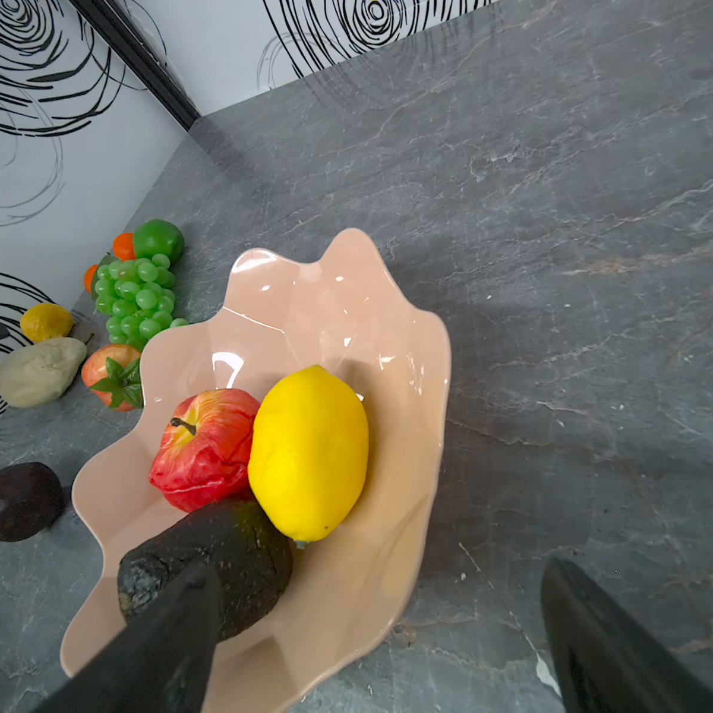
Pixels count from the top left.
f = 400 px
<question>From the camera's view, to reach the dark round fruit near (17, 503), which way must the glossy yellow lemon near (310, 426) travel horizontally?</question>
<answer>left</answer>
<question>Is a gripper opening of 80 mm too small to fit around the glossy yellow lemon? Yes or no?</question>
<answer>No</answer>
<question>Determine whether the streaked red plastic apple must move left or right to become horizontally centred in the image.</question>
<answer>right</answer>
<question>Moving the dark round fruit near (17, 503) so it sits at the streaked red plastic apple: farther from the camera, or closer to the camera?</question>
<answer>closer</answer>
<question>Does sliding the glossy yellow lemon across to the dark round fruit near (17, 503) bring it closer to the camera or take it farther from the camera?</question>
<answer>farther</answer>
